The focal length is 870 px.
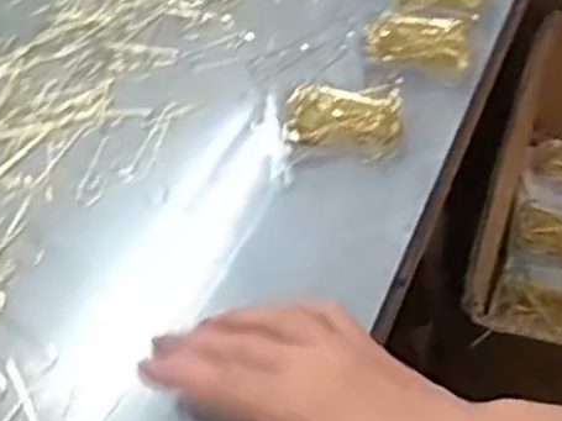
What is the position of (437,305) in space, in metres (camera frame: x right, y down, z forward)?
(0.104, 0.063, 0.567)

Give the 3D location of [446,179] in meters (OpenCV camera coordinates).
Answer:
(0.102, -0.019, 0.521)

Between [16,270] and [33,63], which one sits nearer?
[16,270]

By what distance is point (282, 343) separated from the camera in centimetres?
40.2

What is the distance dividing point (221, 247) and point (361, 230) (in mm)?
79

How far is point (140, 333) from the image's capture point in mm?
468

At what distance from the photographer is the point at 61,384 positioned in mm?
456

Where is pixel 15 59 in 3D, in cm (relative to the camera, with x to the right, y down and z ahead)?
(-17.7, -10.3, 61.9)

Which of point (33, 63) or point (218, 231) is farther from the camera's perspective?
point (33, 63)

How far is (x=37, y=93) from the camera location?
1.943ft

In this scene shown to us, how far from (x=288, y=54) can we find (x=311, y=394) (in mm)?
297

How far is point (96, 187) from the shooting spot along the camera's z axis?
1.759ft

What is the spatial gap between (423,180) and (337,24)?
16.2cm

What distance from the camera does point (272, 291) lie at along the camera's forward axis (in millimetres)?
482

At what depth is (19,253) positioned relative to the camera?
0.51 meters

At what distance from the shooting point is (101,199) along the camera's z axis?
20.89 inches

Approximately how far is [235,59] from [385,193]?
16.2 centimetres

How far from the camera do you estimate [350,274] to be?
485mm

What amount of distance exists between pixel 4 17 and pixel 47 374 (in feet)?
0.98

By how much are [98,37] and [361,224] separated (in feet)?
0.82
